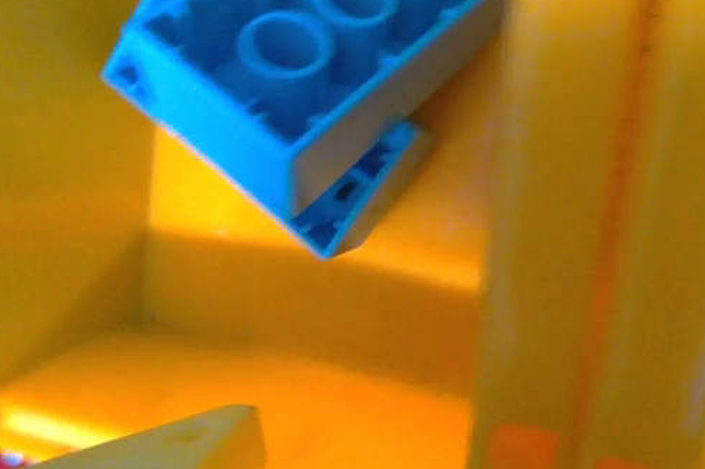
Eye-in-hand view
By how much, and which way, is the blue lego near 288,60 off to the side of the gripper?
A: right: 2.6 centimetres
B: left: 2.6 centimetres

B

Is the blue lego near 288,60 beyond where the jaws end up after a 1.4 centimetres advance along their pointing direction?
A: No
B: Yes

B

